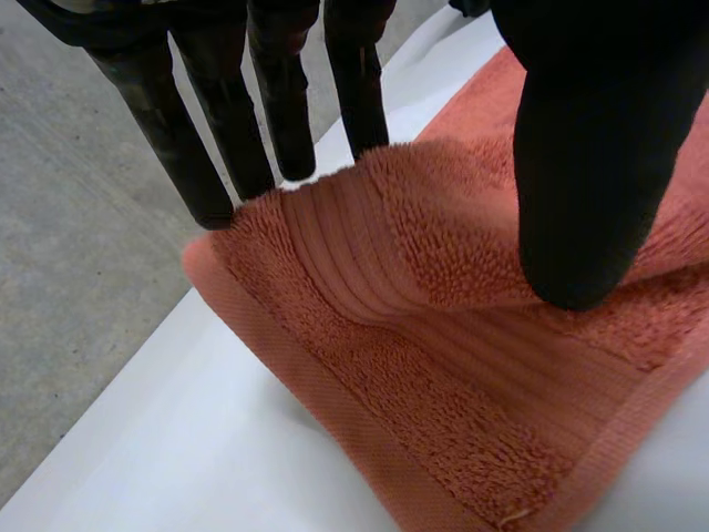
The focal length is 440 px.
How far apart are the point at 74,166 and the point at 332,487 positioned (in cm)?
47.7

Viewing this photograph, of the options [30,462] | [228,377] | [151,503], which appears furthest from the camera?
[30,462]

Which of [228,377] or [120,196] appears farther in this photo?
[120,196]

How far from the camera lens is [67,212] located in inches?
18.34

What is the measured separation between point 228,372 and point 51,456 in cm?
29.2

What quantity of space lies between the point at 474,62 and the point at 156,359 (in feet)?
1.342

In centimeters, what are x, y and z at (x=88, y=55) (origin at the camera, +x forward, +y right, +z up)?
(48.7, -30.2, 24.2)

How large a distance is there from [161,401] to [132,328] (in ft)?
0.686

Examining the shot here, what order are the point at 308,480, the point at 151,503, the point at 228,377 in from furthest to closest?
the point at 228,377 > the point at 151,503 > the point at 308,480

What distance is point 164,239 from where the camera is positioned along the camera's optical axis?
52.7 centimetres

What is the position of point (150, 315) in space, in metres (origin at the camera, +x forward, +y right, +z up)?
(0.511, -0.242, -0.054)

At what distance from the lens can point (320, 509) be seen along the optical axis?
15.2cm

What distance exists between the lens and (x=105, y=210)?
0.489 metres

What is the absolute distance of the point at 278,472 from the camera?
179 mm

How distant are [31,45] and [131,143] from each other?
0.128m

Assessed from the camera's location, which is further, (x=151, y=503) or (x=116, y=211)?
(x=116, y=211)

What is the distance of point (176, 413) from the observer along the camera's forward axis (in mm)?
288

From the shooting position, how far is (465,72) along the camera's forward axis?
0.392 m

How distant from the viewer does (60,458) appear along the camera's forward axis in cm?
40.4

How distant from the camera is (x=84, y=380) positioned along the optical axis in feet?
1.529

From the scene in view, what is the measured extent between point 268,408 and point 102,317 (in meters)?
0.353

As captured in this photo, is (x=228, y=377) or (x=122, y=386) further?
(x=122, y=386)

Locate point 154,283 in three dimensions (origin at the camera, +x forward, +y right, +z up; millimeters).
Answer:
(517, -240, -16)
